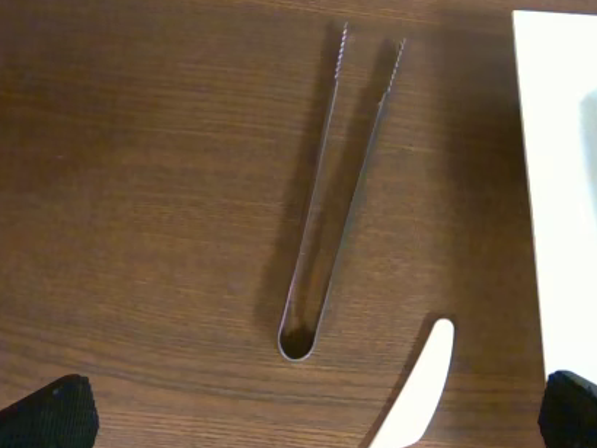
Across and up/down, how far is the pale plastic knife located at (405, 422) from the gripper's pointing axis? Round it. Right 5 centimeters; down 15 centimeters
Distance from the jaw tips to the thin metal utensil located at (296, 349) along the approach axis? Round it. 15 centimeters
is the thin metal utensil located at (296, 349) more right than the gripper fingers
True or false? False
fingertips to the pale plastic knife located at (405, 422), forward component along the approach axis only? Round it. 13 centimeters
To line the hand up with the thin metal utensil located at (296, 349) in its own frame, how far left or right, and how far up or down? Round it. Left 1 centimeter, down 11 centimeters
